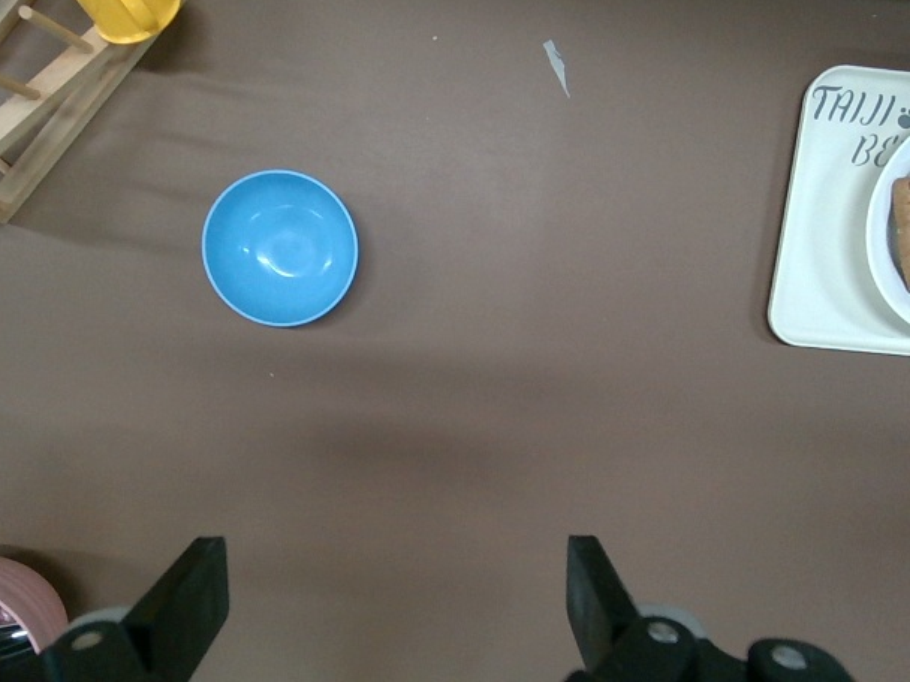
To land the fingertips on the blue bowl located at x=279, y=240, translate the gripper 135 millimeters left, 112 millimeters up and 382 millimeters forward.
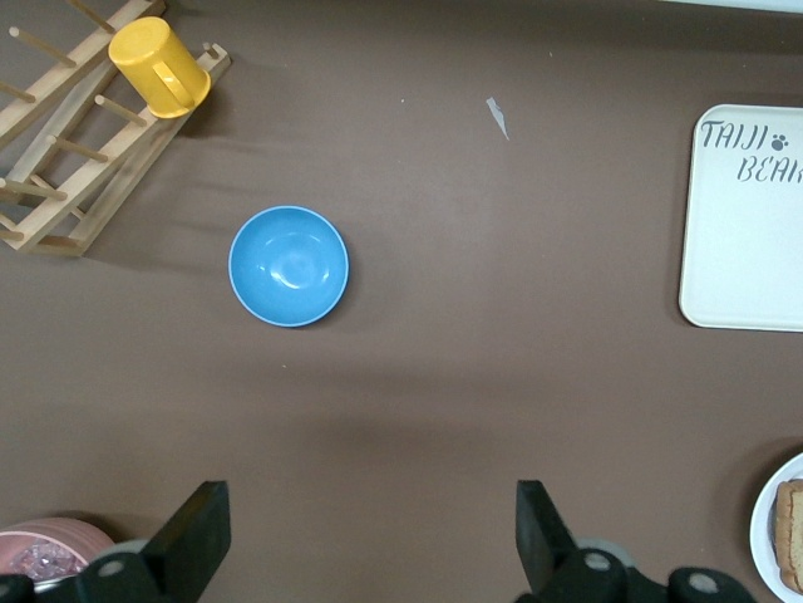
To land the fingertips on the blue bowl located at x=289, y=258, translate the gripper 129 millimeters left, 84 millimeters up and 423 millimeters forward.
